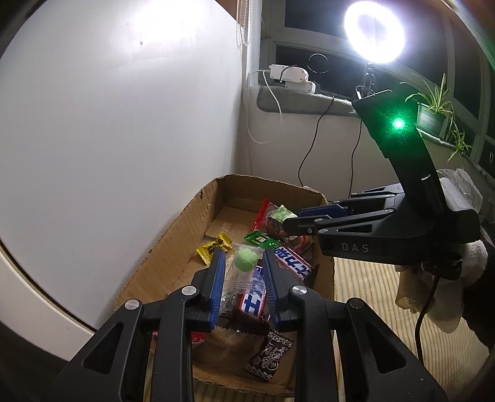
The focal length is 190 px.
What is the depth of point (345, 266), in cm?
23.3
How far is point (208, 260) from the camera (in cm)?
23.1
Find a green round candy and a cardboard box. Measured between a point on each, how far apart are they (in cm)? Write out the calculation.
Green round candy: pixel (246, 258), depth ~ 12.3 cm
Cardboard box: pixel (227, 204), depth ~ 32.2 cm
Gap in the image plane ~ 4.7 cm
Depth gap = 32.2 - 12.3 = 19.9 cm
Distance = sqrt(gap in the image plane**2 + depth gap**2) = sqrt(4.7**2 + 19.9**2) = 20.4 cm
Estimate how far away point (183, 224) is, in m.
0.217
